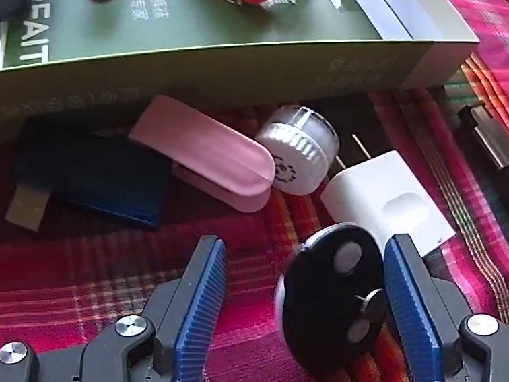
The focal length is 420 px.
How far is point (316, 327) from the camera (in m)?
0.106
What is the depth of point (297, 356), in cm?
10.4
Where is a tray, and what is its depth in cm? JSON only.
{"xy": [170, 78], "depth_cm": 12.9}
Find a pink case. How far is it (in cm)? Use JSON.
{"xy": [203, 149], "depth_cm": 12.3}
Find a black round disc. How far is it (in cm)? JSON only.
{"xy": [331, 297], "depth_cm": 10.8}
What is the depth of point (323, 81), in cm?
16.7
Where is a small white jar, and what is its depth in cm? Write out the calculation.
Position in the image: (301, 145)
Opposite edges: (283, 106), (317, 188)
Apparent size = sqrt((317 - 283)**2 + (188 - 106)**2) = 89 px
True size ~ 3.0 cm
Distance = focal length * true size / apparent size = 420 * 3.0 / 89 = 14.2 cm
